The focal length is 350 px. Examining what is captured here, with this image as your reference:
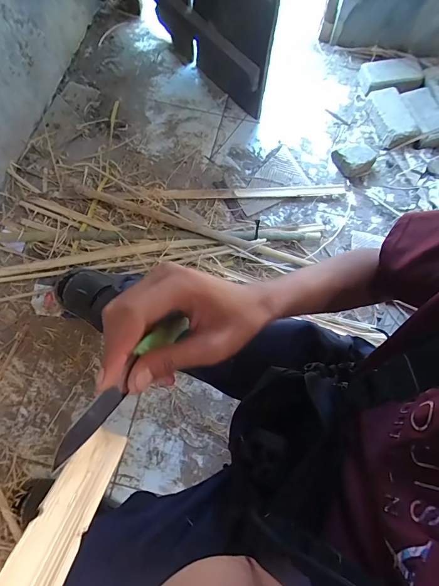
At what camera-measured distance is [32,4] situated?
1128 mm

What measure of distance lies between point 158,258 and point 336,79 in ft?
3.541

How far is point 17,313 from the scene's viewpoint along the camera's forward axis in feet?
3.314

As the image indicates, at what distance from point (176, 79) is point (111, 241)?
74.4 centimetres

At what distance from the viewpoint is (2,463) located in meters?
0.896

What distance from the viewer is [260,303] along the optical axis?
0.303 meters

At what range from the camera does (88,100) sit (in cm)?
130.5

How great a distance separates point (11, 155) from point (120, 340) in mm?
1202

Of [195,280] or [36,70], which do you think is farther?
[36,70]

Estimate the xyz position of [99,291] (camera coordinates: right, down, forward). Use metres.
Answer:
(-0.327, -0.004, 0.951)

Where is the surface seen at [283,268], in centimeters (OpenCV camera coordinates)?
(19.6, -7.4, 106.6)

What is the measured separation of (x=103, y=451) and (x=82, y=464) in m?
0.015

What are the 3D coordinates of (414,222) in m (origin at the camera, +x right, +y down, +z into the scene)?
(0.226, -0.082, 0.404)

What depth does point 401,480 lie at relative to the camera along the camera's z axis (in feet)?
1.066

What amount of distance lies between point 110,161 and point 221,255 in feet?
1.665

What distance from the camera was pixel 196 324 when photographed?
0.259 m

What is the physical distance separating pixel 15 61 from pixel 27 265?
64.0 cm

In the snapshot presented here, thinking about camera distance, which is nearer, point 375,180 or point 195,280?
point 195,280

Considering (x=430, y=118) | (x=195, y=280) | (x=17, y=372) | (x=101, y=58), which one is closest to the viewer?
(x=195, y=280)

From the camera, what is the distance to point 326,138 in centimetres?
127.3

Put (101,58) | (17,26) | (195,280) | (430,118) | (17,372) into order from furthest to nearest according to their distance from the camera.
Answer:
(101,58) > (430,118) > (17,26) > (17,372) > (195,280)

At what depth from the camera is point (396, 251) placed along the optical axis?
411 mm
